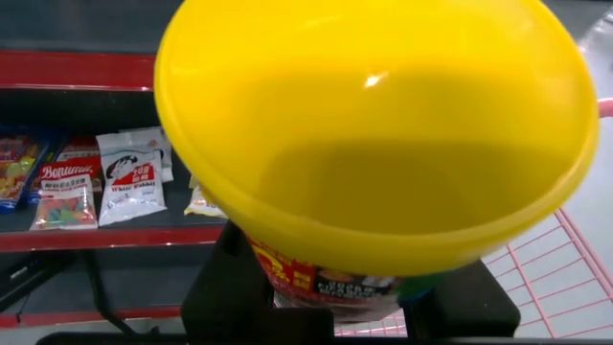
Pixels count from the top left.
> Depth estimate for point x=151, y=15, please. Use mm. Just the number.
395
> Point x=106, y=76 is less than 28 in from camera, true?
Yes.
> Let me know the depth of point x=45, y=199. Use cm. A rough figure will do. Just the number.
64
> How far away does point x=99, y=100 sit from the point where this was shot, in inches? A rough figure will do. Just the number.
29
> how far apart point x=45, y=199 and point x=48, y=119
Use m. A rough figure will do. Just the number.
0.23
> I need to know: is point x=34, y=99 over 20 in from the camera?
Yes.
